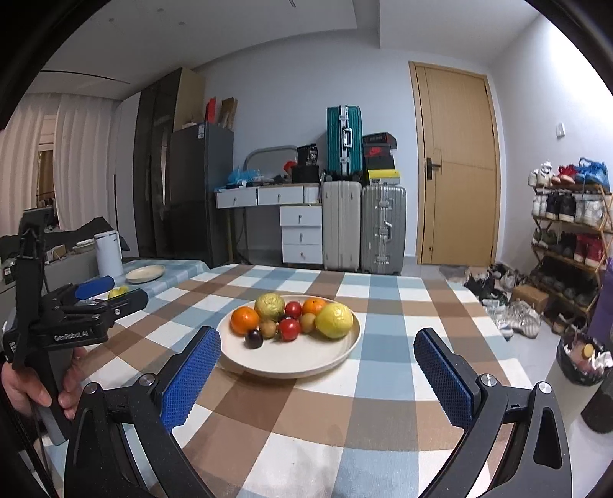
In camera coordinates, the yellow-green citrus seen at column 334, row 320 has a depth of 0.36 meters.
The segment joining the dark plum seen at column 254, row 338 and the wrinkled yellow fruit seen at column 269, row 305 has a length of 0.08 meters.
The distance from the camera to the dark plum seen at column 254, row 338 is 0.35 meters.
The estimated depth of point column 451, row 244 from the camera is 2.55 meters.
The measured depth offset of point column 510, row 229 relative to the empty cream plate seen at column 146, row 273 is 1.14 meters.
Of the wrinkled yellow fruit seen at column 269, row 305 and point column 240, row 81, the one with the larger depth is point column 240, row 81.
